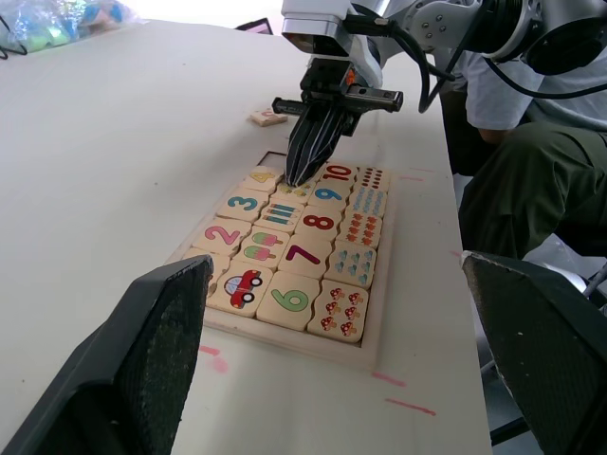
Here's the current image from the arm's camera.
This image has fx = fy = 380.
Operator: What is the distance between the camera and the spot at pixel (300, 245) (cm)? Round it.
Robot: Approximately 24 cm.
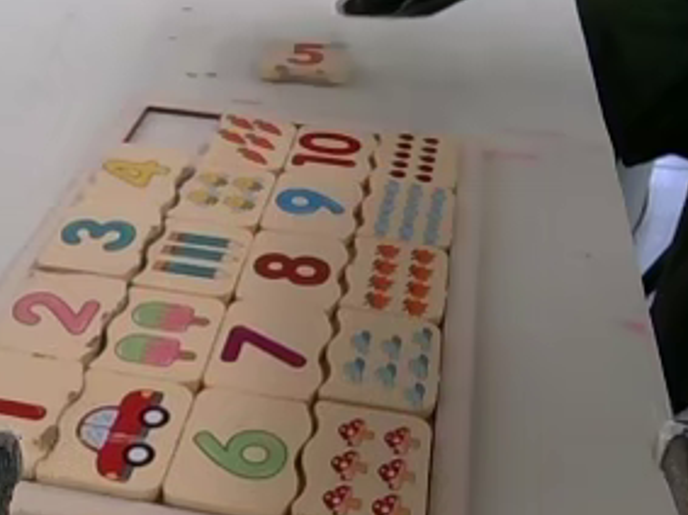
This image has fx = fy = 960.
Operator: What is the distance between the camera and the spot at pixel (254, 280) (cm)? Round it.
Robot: Approximately 27 cm.
